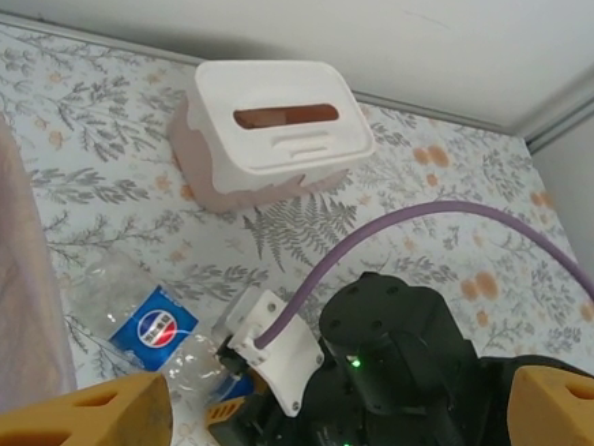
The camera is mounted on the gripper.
**Need depth of pixel <143, 120> from the camera.
[A] 15.4 centimetres
[B] 8.2 centimetres
[C] 28.9 centimetres
[D] 54.2 centimetres**
[D] 54.2 centimetres

**Estimate how far from the lens pixel <300, 269> is.
[A] 117.1 centimetres
[B] 56.1 centimetres
[C] 26.9 centimetres
[D] 12.9 centimetres**
[B] 56.1 centimetres

**What's the depth to pixel <316, 124>?
[A] 113.2 centimetres
[B] 54.4 centimetres**
[B] 54.4 centimetres

**what is distance between pixel <102, 154> and pixel <143, 120>
[A] 1.3 centimetres
[B] 2.8 centimetres
[C] 6.1 centimetres
[D] 0.6 centimetres**
[C] 6.1 centimetres

**If you measured straight from pixel <300, 269> to pixel <138, 340> with a ruler, what would you get?
[A] 9.8 centimetres
[B] 20.5 centimetres**
[B] 20.5 centimetres

